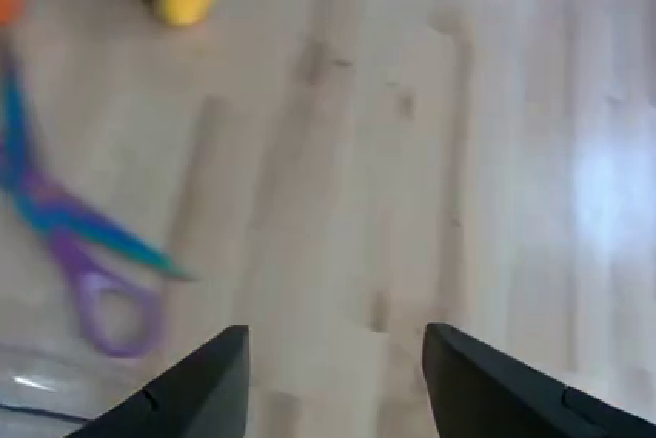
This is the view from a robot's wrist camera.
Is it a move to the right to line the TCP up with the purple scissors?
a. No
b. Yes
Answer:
a
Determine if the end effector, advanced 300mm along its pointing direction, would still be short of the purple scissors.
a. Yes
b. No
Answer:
b
